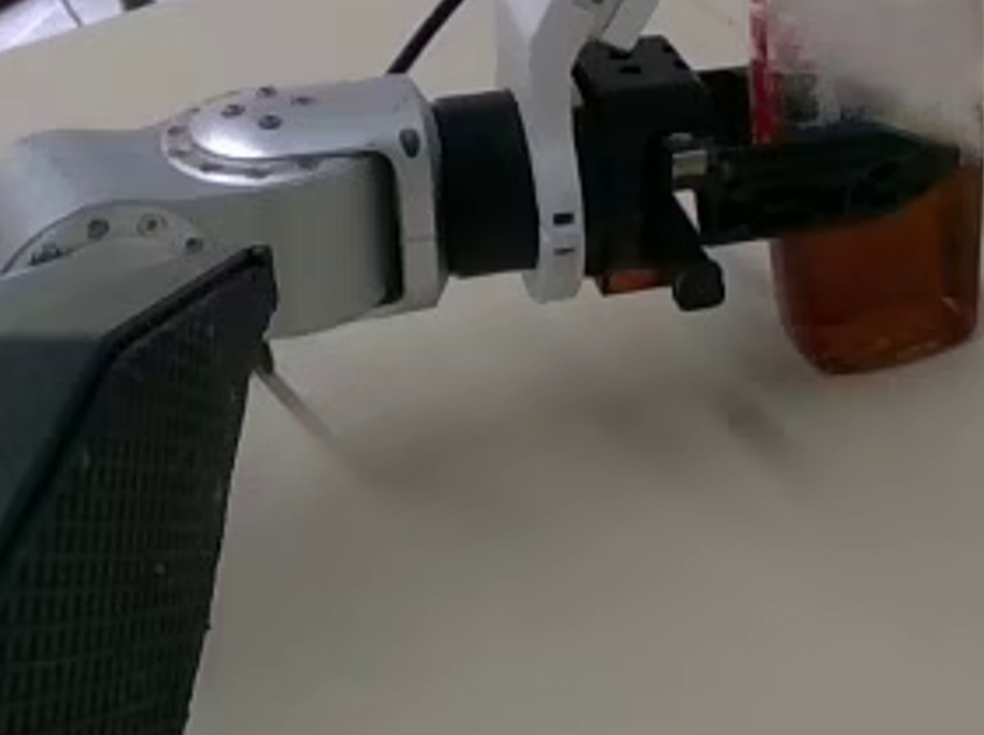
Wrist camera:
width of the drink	5.8 cm
